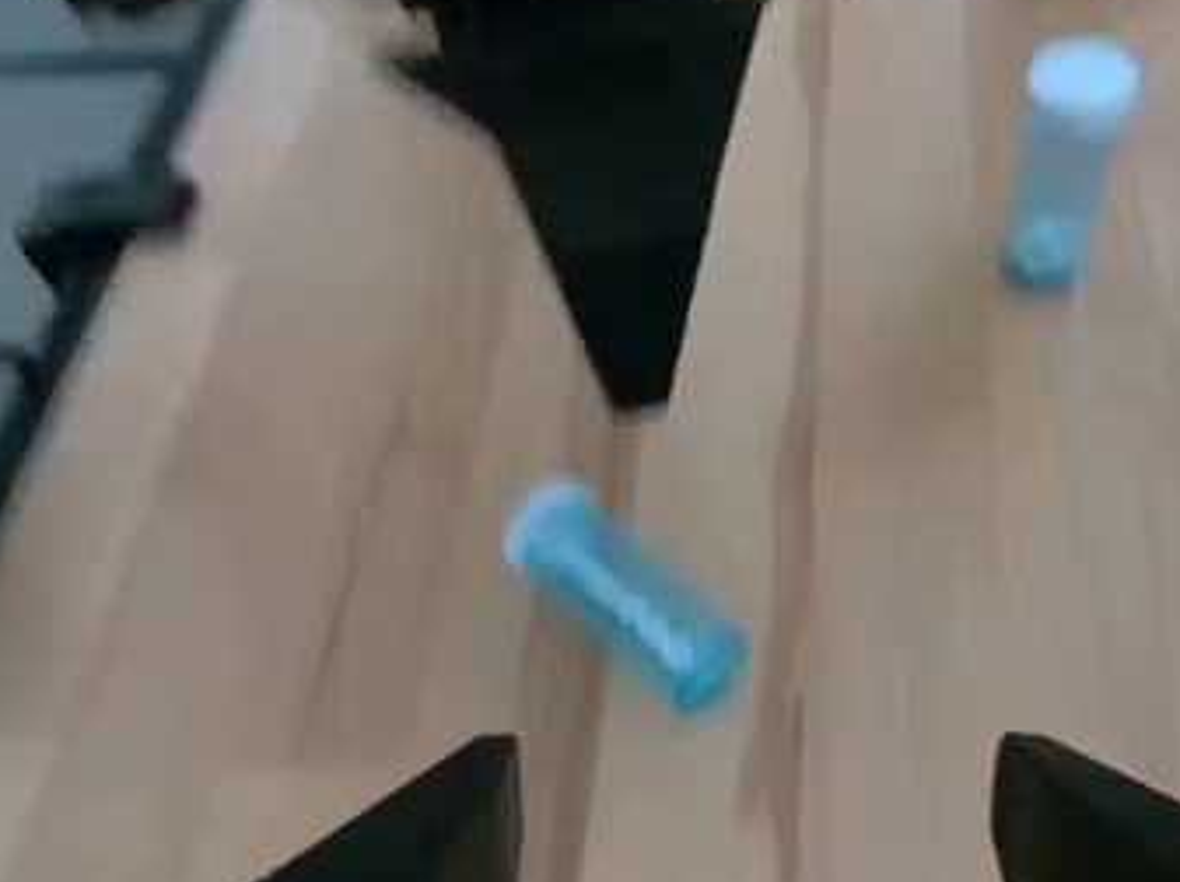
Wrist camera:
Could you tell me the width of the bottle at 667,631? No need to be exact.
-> 2 centimetres
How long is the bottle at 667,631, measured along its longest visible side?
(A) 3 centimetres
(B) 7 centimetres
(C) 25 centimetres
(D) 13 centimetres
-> (B)
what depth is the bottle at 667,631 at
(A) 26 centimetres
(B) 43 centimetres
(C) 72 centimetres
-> (A)
